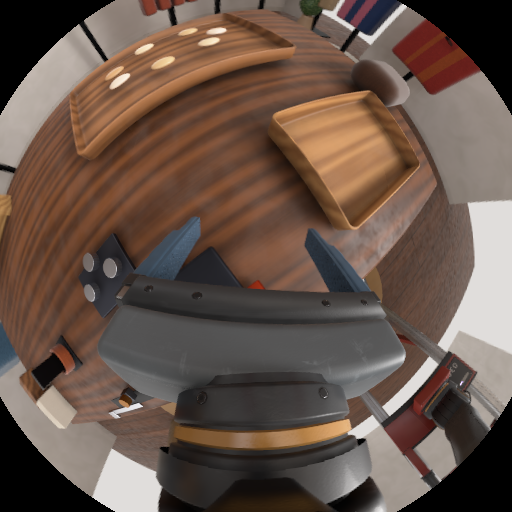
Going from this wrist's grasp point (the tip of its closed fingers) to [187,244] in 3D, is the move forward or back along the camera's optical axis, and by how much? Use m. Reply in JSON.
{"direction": "back", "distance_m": 0.049}

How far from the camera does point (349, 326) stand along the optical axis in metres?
0.063

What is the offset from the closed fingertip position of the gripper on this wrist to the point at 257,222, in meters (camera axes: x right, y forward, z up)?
(0.005, 0.061, 0.022)

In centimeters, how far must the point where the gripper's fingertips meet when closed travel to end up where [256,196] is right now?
8.5

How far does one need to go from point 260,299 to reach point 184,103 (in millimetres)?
370

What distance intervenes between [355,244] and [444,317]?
11.069 feet

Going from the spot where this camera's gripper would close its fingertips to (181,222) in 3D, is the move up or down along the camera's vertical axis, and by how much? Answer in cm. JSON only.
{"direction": "up", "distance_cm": 2.2}

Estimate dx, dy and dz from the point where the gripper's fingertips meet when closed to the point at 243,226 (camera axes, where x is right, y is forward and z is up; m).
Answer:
(-0.017, 0.059, 0.015)

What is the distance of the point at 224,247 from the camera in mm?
264

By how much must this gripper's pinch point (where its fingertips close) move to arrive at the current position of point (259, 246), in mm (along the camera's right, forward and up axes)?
(8, 65, -15)

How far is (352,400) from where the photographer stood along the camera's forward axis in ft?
4.548

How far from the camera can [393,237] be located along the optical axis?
30.7cm

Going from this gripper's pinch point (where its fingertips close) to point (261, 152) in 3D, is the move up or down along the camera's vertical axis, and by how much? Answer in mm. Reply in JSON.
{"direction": "up", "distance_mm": 141}

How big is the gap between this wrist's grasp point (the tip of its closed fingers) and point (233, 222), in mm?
68

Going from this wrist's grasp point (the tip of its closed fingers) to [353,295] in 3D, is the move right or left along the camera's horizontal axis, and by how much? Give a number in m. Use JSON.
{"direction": "right", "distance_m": 0.054}

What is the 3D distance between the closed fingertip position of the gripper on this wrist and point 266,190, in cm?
9.5

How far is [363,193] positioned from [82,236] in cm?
55.8

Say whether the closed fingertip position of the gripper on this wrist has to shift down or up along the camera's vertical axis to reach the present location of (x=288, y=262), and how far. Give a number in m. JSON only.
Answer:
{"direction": "down", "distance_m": 0.040}

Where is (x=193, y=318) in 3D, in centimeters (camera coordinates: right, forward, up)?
(-2.4, 6.1, -2.4)

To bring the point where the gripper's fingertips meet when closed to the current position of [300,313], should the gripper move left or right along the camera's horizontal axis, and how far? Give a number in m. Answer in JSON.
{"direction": "right", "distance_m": 0.021}
